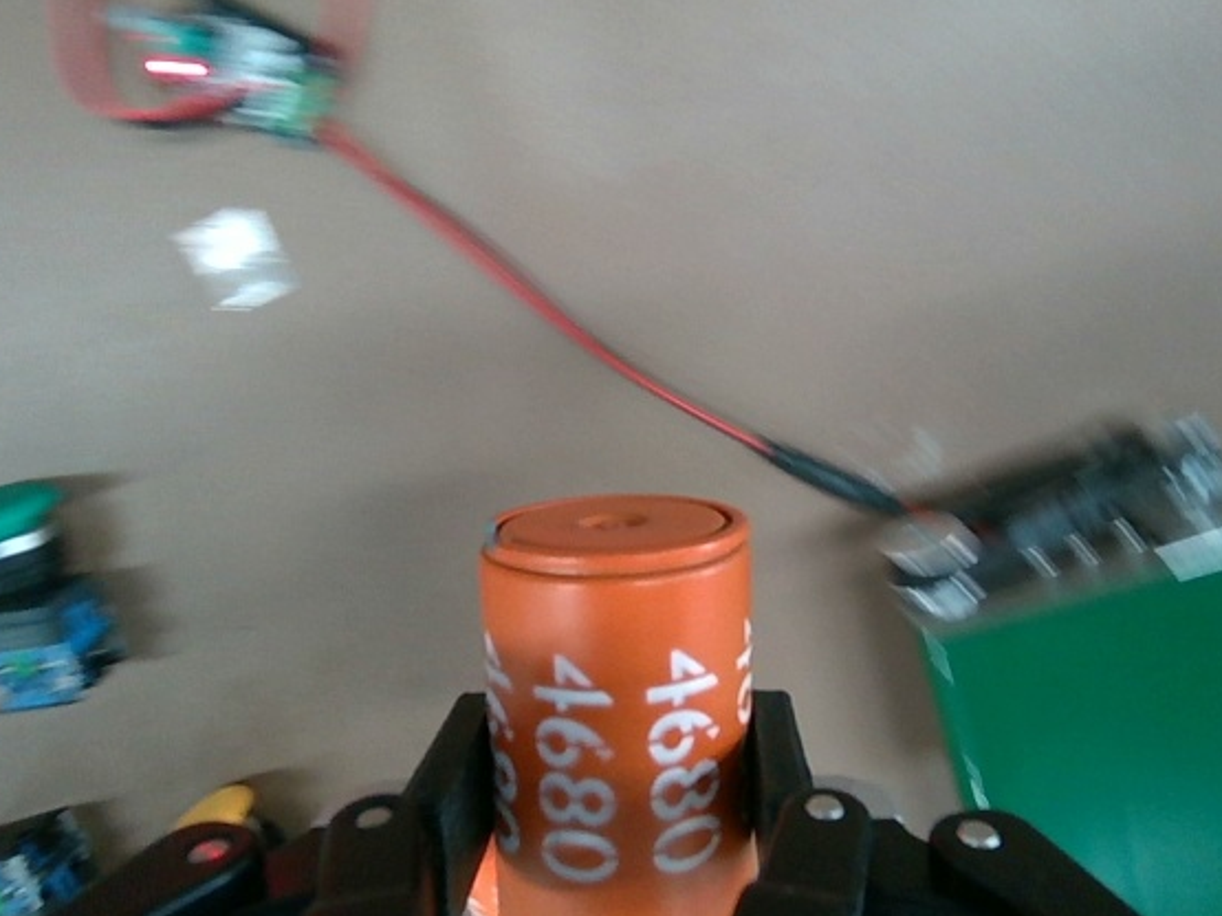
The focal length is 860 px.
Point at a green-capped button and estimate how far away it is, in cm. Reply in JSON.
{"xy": [3, 514], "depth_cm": 29.3}
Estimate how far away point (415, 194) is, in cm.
29.5
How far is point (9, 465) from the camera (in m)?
0.315
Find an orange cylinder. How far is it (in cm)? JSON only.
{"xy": [615, 597], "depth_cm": 12.8}
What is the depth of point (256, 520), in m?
0.323
